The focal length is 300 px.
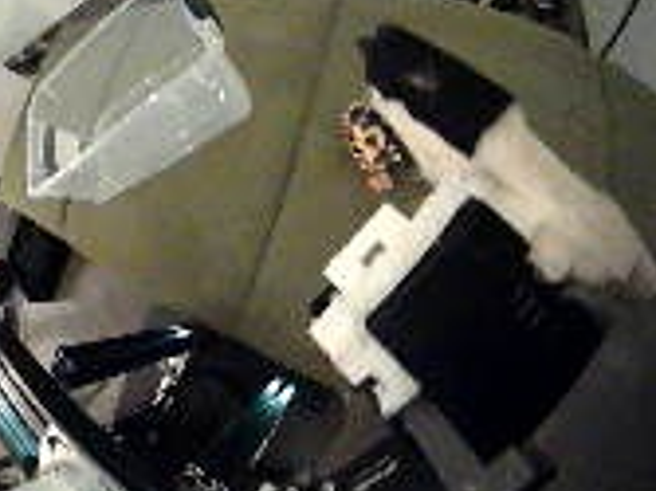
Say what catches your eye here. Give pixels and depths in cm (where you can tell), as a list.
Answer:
- small spotted toy (371, 147): 39.6 cm
- clear plastic container (139, 92)

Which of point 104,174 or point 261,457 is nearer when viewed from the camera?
point 104,174

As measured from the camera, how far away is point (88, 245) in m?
0.54

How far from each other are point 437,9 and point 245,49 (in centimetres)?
39.9

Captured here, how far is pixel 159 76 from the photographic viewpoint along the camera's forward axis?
1.763ft

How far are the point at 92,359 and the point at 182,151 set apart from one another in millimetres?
395

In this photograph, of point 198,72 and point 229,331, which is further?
point 229,331

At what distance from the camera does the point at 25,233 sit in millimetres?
1026

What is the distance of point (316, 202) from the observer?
484 millimetres

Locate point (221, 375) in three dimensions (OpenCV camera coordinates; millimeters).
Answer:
(-212, 287, 587)

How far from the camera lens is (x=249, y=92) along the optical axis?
0.51 meters

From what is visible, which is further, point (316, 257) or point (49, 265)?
point (49, 265)

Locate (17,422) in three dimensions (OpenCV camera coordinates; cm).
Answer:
(-40.4, 27.5, 22.4)

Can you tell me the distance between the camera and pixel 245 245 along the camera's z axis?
0.49 metres

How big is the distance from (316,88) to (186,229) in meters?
0.35

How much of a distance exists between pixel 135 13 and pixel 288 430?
90.1 cm

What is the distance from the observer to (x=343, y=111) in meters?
0.49

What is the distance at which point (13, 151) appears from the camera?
2.042ft
